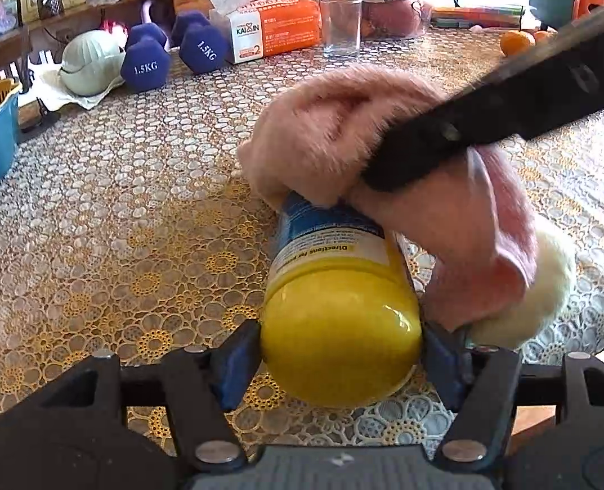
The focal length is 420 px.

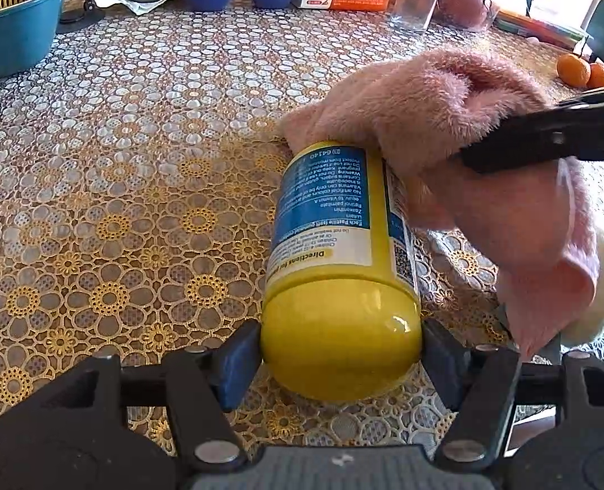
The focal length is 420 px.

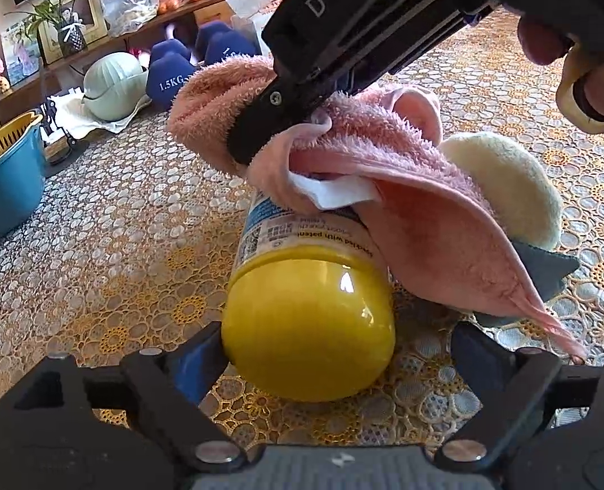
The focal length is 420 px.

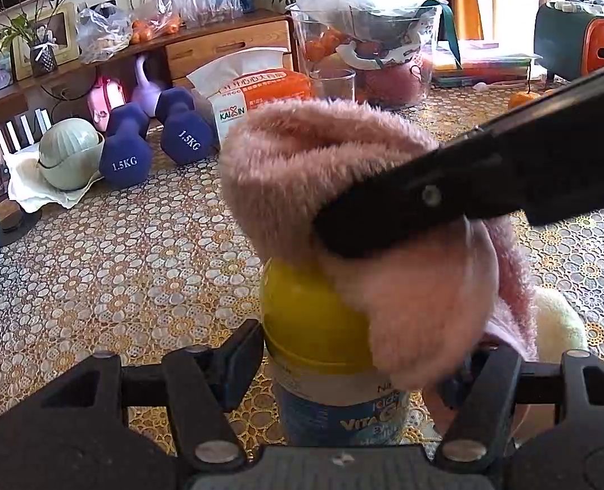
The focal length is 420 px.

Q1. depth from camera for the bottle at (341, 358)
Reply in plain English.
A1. Estimated at 11.6 cm.

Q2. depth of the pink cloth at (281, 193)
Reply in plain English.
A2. Estimated at 9.9 cm.

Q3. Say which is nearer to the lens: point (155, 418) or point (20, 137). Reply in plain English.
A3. That's point (155, 418).

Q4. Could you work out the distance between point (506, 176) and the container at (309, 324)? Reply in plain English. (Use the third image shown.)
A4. 9.3 cm

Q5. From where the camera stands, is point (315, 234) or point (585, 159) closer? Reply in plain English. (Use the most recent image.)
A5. Point (585, 159) sits closer.

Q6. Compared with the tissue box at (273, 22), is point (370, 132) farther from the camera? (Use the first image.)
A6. Nope.

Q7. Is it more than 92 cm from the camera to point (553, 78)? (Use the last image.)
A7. Nope.

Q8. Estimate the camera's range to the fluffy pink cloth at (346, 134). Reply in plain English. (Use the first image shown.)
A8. Approximately 14.0 cm.

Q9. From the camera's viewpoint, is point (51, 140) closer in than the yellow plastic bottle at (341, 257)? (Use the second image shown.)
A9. Nope.

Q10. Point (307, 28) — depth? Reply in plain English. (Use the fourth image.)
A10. It's about 52.1 cm away.

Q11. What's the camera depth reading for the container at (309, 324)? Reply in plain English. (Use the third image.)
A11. Its depth is about 11.2 cm.

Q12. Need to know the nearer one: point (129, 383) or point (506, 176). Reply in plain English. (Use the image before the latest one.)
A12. Point (129, 383), I think.

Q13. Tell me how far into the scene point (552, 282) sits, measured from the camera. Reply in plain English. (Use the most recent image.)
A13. Looks like 26.5 cm.

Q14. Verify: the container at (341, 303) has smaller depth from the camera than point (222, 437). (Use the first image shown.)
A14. Nope.

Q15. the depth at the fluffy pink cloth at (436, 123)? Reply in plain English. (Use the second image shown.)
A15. Roughly 14.8 cm from the viewpoint.

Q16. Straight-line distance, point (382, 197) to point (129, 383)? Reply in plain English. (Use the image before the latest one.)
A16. About 9.8 cm apart.

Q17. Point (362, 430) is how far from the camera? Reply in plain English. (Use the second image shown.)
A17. Roughly 16.5 cm from the viewpoint.

